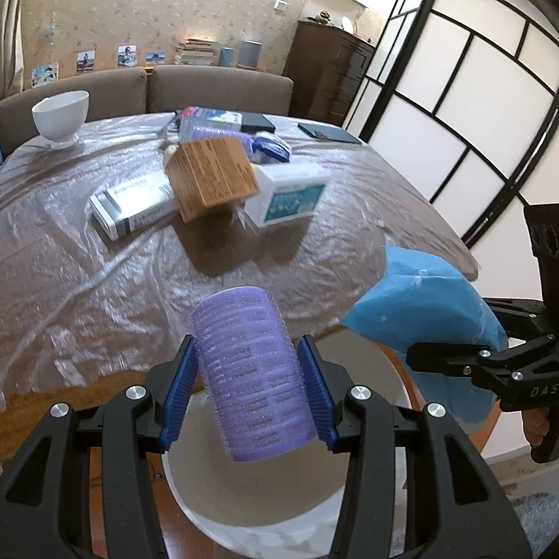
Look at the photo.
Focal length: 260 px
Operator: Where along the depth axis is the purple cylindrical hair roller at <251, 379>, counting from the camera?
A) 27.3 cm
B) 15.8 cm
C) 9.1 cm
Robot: C
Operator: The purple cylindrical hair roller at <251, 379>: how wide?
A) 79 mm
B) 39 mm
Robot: B
